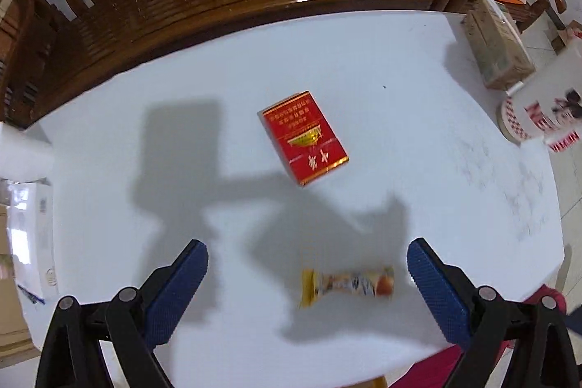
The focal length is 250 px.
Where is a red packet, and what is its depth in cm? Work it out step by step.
Location: (308, 144)
Edges: (283, 100), (324, 174)
Size in the image = √((324 - 283)² + (174 - 100)²) = 85 px
Real size ≈ 8.8 cm
Distance from the camera = focal length × real size / size in the image = 250 × 8.8 / 85 = 25.9 cm
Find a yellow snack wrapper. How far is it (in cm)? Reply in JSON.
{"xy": [371, 284], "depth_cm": 21.8}
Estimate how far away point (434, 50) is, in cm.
30.4
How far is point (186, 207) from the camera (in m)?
0.257
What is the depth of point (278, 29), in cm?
30.5
